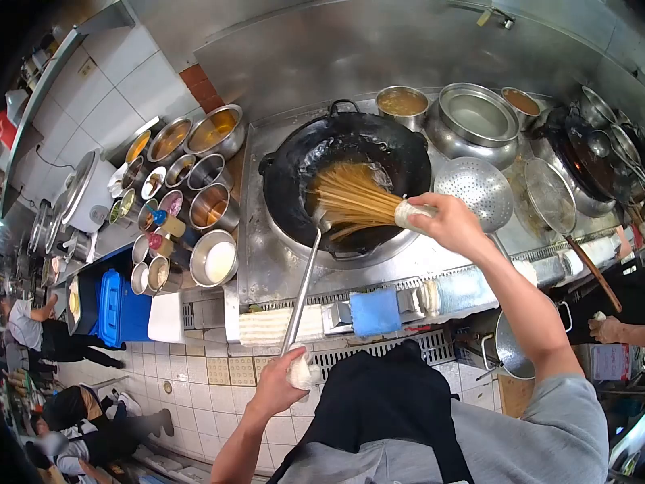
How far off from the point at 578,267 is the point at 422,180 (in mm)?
592

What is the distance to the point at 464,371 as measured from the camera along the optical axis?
1.092 meters

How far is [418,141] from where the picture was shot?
0.598 m

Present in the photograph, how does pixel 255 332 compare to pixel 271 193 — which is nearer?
pixel 255 332

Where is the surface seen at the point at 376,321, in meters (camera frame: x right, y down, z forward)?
(0.127, 0.190, 0.557)

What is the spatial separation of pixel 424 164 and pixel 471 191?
227 mm

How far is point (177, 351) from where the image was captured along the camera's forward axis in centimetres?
158.5

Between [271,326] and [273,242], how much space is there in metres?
0.288

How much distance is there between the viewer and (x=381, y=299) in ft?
1.891

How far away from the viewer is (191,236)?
2.665 feet

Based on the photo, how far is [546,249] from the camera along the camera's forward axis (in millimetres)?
575

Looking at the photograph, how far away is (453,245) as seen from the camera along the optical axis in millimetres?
301

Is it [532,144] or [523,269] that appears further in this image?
[532,144]

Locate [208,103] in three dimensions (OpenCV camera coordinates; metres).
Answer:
(-0.552, -0.655, 0.950)

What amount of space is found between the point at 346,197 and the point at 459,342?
778 mm

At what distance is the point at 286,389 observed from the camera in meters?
0.385

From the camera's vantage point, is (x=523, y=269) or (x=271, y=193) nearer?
(x=523, y=269)

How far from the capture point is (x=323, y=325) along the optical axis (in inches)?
23.45

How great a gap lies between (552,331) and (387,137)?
2.169 ft

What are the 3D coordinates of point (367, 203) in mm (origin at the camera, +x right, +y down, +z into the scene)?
(82, -72, 452)

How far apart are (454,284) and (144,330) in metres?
1.607
